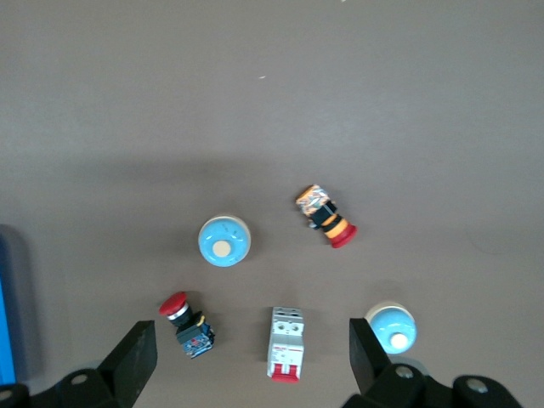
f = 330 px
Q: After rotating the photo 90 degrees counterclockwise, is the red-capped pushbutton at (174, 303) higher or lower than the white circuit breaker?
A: Lower
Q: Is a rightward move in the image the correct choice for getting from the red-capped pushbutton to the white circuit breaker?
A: Yes
